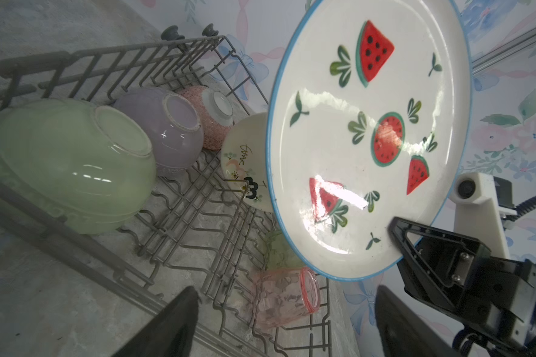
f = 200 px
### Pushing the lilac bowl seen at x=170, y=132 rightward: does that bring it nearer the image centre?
yes

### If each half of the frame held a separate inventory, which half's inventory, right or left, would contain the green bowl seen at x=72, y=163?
left

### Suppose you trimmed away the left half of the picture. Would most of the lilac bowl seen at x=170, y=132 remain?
no

